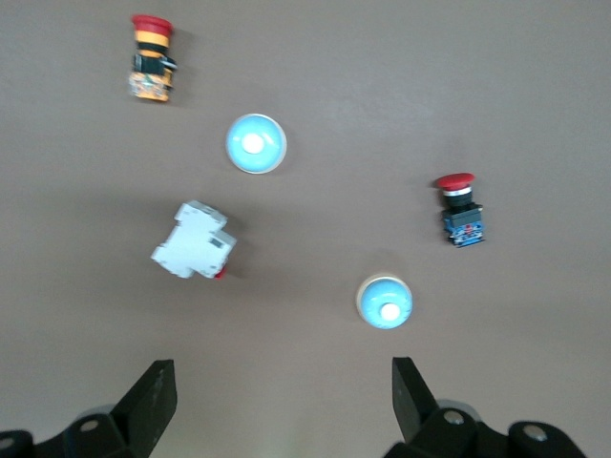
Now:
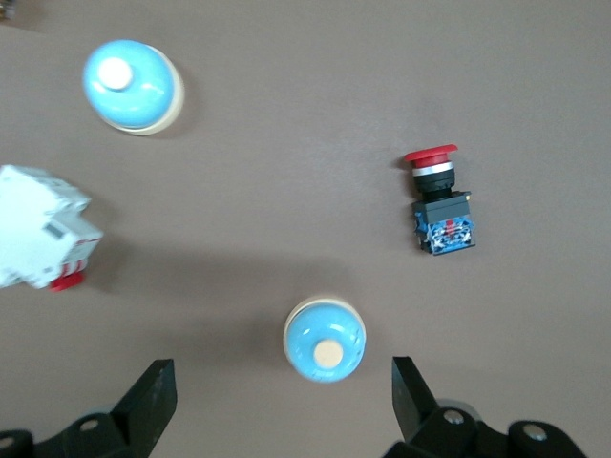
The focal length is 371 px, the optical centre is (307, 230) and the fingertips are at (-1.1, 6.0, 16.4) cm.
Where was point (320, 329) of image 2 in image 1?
[383, 297]
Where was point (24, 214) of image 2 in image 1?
[197, 232]
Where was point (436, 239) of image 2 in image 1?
[459, 237]
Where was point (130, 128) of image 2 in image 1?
[254, 171]
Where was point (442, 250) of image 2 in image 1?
[462, 244]
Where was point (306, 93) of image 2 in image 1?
[369, 139]
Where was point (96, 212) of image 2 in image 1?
[231, 225]
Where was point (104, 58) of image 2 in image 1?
[245, 134]
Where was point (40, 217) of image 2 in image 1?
[206, 234]
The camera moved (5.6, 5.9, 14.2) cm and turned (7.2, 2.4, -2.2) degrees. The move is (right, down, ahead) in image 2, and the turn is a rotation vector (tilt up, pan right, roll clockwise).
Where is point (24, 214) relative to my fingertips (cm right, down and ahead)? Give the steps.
In image 1: (197, 232)
Lens distortion: small
With the camera's turn undone = (197, 232) rotated by (-7.2, -2.4, 2.2) degrees = (178, 275)
Disparity in x = 178 - 24 = 154 px
Pixels from centre = 178 - 307 = -129 px
Depth = (focal length * move right - pixels from centre * move ahead) / disparity = (371 * 5.6 - (-129) * 14.2) / 154 = (2077.6 - (-1831.8)) / 154 = 3909.4 / 154 = 25.4 cm
Right of the camera ≈ -19.7 cm
Down from the camera ≈ -1.1 cm
From the fingertips = (right, down, depth) - fingertips = (-19.7, -1.1, 25.4) - (-1.1, 6.0, 16.4) = (-18.6, -7.1, 9.0) cm
Is that point where the fingertips would close? no
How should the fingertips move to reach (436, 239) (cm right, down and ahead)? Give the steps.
In image 1: (459, 237)
Lens distortion: small
With the camera's turn undone = (459, 237) rotated by (-7.2, -2.4, 2.2) degrees = (441, 289)
Disparity in y = 289 - 239 = 50 px
Pixels from centre = 289 - 230 = 59 px
Depth = (focal length * move down - pixels from centre * move ahead) / disparity = (371 * 5.9 - 59 * 14.2) / 50 = (2188.9 - 837.8) / 50 = 1351.1 / 50 = 27.0 cm
Right of the camera = (x - centre x) * depth / focal length = (436 - 307) * 27.0 / 371 = 9.4 cm
Down from the camera = (y - centre y) * depth / focal length = (239 - 230) * 27.0 / 371 = 0.7 cm
From the fingertips = (right, down, depth) - fingertips = (9.4, 0.7, 27.0) - (-1.1, 6.0, 16.4) = (10.5, -5.3, 10.6) cm
Is that point where the fingertips would close? no
